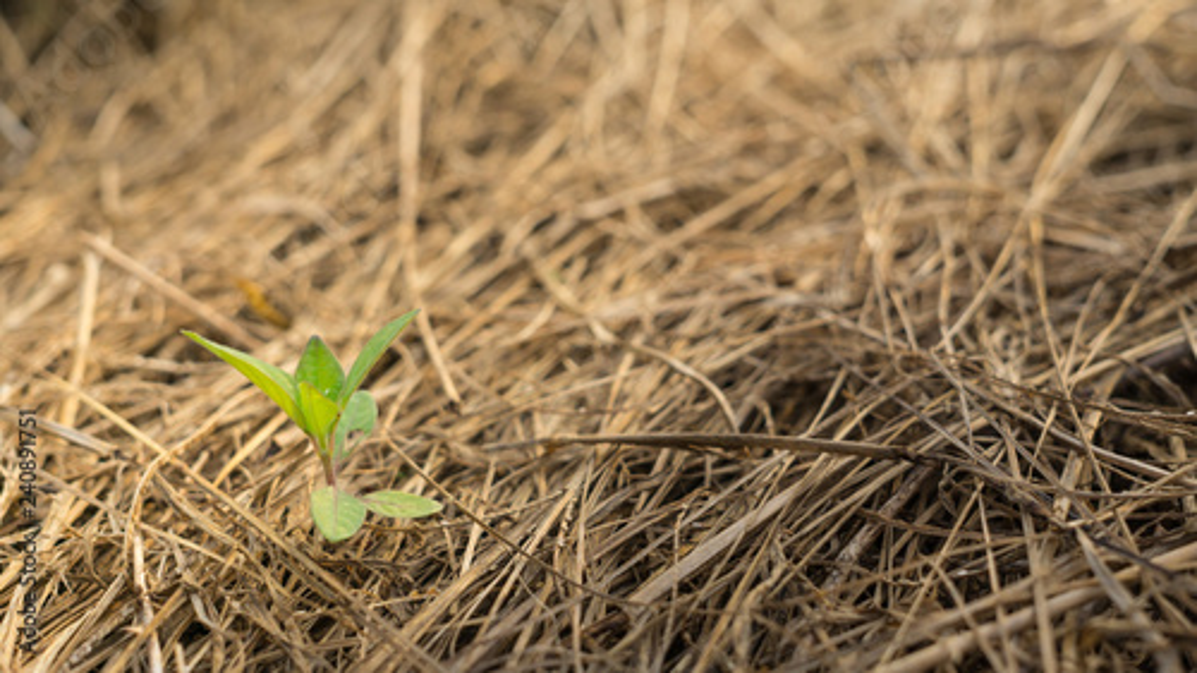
Q1. Let me know the depth of the green leaf at (259, 374). Spell it out.
A1. twenty-six centimetres

Q2. Report the depth value at pixel (776, 578). Spell it out.
A2. twenty-five centimetres

Q3. In terms of distance from the camera, does pixel (130, 377) exceed pixel (535, 578)? Answer yes or no.
A3. yes

Q4. At what distance from the camera does pixel (58, 449) appear? Spell it out.
A4. thirty centimetres

Q5. For the log: distance between the green leaf at (259, 374) and pixel (776, 578)? Spell it out.
A5. thirteen centimetres

